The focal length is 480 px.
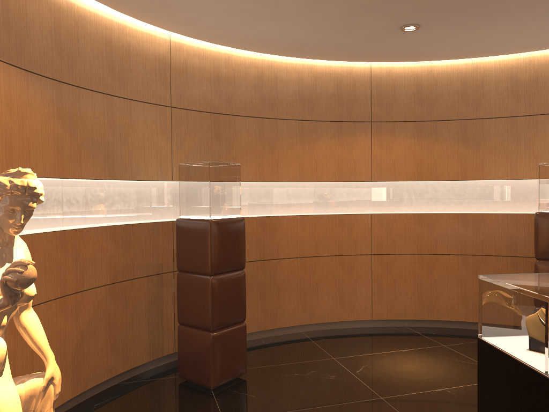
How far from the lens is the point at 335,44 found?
5103mm

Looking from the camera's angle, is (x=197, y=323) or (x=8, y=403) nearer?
(x=8, y=403)

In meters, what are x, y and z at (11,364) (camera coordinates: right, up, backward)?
(-1.75, -1.06, -3.17)

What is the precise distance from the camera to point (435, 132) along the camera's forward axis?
591cm

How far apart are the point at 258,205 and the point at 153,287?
1.57 metres

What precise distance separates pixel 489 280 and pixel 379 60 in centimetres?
375

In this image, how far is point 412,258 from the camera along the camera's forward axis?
19.6 feet

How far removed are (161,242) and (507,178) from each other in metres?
4.09

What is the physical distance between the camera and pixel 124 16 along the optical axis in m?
4.32

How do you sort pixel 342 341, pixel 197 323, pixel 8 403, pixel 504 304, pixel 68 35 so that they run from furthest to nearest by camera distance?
1. pixel 342 341
2. pixel 197 323
3. pixel 68 35
4. pixel 504 304
5. pixel 8 403

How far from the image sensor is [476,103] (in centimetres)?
579

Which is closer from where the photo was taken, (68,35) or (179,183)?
(68,35)

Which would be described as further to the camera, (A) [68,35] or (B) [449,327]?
(B) [449,327]

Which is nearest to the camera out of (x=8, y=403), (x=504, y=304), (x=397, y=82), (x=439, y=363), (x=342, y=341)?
(x=8, y=403)

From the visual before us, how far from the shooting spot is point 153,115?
4621 millimetres

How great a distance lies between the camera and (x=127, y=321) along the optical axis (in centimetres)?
437

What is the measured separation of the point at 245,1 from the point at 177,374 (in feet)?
11.2

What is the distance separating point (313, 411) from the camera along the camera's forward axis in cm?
375

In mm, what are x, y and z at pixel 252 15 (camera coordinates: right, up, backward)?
(-199, 1702, -4245)

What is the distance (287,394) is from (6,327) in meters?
2.68

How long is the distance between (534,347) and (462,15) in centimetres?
316

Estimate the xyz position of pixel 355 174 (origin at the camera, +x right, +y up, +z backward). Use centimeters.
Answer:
(101, 40, -594)

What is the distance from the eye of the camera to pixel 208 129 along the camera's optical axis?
514 cm
